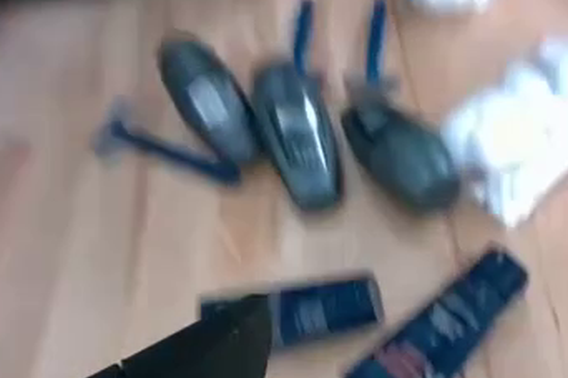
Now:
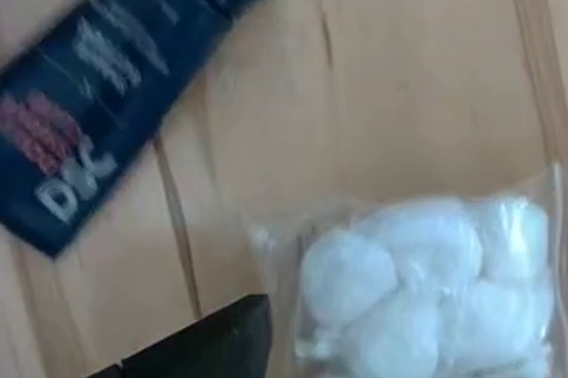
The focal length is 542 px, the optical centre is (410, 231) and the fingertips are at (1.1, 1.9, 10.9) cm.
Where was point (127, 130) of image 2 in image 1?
[452, 360]
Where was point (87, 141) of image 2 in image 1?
[430, 368]
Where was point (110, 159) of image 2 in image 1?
[441, 376]
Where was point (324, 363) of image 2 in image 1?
out of view
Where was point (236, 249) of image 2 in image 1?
out of view
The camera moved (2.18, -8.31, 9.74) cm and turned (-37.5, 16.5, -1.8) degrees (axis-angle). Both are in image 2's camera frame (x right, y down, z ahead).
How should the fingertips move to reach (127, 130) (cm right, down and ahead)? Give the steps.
In image 1: (452, 360)
Lens distortion: small
With the camera's turn undone = (452, 360) rotated by (37.5, -16.5, 1.8) degrees = (287, -17)
Shift in x = 287 − 127 = 160 px
Pixels from centre = 287 − 410 = -123 px
Depth = (focal length × move right − pixels from centre × move ahead) / shift = (542 × 2.18 − (-123) × 9.74) / 160 = (1181.56 − (-1198.02)) / 160 = 2379.58 / 160 = 14.9 cm
Right of the camera = (x − centre x) × depth / focal length = (127 − 410) × 14.9 / 542 = -7.8 cm
Down from the camera = (y − centre y) × depth / focal length = (130 − 231) × 14.9 / 542 = -2.8 cm
Offset = (right, down, depth) − fingertips = (-7.8, -2.8, 14.9) − (1.1, 1.9, 10.9) = (-8.9, -4.7, 4.0) cm
Would closing now pinch that exact spot? no
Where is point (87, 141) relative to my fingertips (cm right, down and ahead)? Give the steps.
In image 1: (430, 368)
Lens distortion: small
With the camera's turn undone = (430, 368) rotated by (37.5, -16.5, 1.8) degrees = (263, -9)
Shift in x = 263 − 87 = 176 px
Pixels from centre = 263 − 410 = -147 px
Depth = (focal length × move right − pixels from centre × move ahead) / shift = (542 × 2.18 − (-147) × 9.74) / 176 = (1181.56 − (-1431.78)) / 176 = 2613.34 / 176 = 14.8 cm
Right of the camera = (x − centre x) × depth / focal length = (87 − 410) × 14.8 / 542 = -8.8 cm
Down from the camera = (y − centre y) × depth / focal length = (141 − 231) × 14.8 / 542 = -2.5 cm
Offset = (right, down, depth) − fingertips = (-8.8, -2.5, 14.8) − (1.1, 1.9, 10.9) = (-9.9, -4.4, 3.9) cm
Would closing now pinch that exact spot? no
